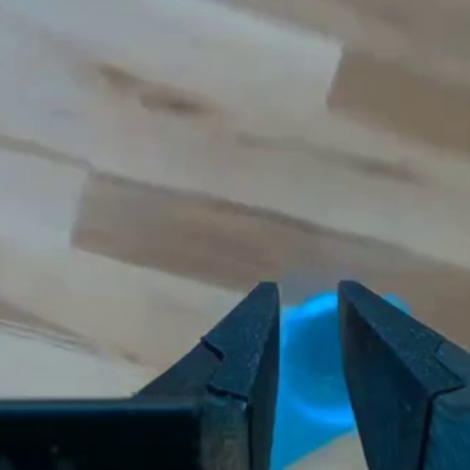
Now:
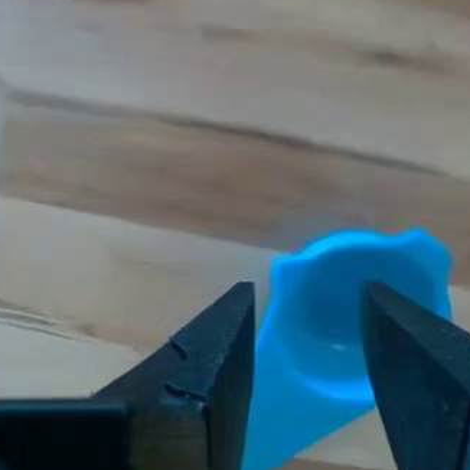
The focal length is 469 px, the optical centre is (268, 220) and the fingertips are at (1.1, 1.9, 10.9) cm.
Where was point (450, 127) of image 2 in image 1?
[418, 220]
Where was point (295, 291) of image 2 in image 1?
[297, 340]
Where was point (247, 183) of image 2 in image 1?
[265, 252]
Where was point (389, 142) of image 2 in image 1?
[373, 228]
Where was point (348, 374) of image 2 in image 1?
[330, 402]
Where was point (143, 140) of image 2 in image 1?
[189, 215]
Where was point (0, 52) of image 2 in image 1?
[91, 144]
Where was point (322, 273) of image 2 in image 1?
[320, 326]
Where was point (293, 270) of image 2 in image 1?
[296, 324]
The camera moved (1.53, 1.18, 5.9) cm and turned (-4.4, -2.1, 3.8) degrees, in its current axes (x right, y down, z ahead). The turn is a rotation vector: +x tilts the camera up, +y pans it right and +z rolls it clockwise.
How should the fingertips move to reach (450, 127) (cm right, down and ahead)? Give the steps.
Match in image 1: (418, 220)
Lens distortion: small
Without the rotation = (418, 220) rotated by (4.4, 2.1, -3.8) degrees = (436, 173)
Shift in y = 173 - 127 = 46 px
Pixels from centre = 173 - 220 = -47 px
Depth = (focal length · move down - pixels from centre · move ahead) / shift = (469 · 1.18 - (-47) · 5.9) / 46 = (553.42 - (-277.3)) / 46 = 830.72 / 46 = 18.1 cm
Right of the camera = (x - centre x) · depth / focal length = (450 - 268) · 18.1 / 469 = 7.0 cm
Down from the camera = (y - centre y) · depth / focal length = (127 - 220) · 18.1 / 469 = -3.6 cm
Offset = (right, down, depth) - fingertips = (7.0, -3.6, 18.1) - (1.1, 1.9, 10.9) = (5.9, -5.5, 7.2) cm
Between the fingers? no
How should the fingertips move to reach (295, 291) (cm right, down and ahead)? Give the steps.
Match in image 1: (297, 340)
Lens distortion: small
Without the rotation = (297, 340) rotated by (4.4, 2.1, -3.8) degrees = (320, 300)
Shift in x = 320 - 295 = 25 px
Pixels from centre = 320 - 268 = 52 px
Depth = (focal length · move right - pixels from centre · move ahead) / shift = (469 · 1.53 - 52 · 5.9) / 25 = (717.57 - 306.8) / 25 = 410.77 / 25 = 16.4 cm
Right of the camera = (x - centre x) · depth / focal length = (295 - 268) · 16.4 / 469 = 0.9 cm
Down from the camera = (y - centre y) · depth / focal length = (291 - 220) · 16.4 / 469 = 2.5 cm
Offset = (right, down, depth) - fingertips = (0.9, 2.5, 16.4) - (1.1, 1.9, 10.9) = (-0.2, 0.6, 5.5) cm
Between the fingers? no
